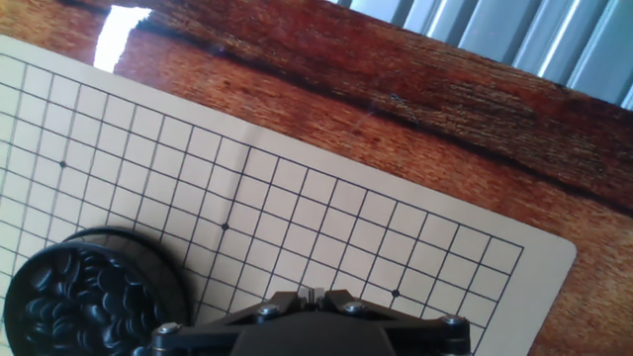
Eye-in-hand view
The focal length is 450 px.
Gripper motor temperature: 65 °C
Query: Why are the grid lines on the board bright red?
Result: The grid lines aren't red; they are dark, drawn on a pale board.
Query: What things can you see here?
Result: A Go board, a bowl of black stones, a wood-patterned surface, ridged metallic-looking material and a dark gripper.
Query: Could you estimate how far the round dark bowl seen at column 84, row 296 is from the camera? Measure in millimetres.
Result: 329 millimetres
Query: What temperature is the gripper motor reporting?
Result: The gripper motor is reporting 65 °C.
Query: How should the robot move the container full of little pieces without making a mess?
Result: Grip it gently by its sides and keep it level so the pieces inside don't spill.
